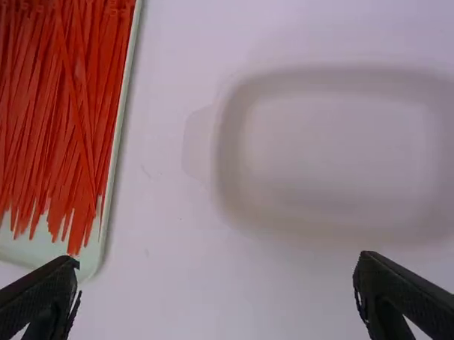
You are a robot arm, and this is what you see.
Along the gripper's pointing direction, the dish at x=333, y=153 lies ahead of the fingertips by 16.0 cm.
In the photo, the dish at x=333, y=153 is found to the right of the gripper.
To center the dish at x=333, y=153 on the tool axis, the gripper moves 10.0 cm right and 2.9 cm down.
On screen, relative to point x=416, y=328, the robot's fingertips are higher.
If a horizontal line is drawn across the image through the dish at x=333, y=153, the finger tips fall below it.
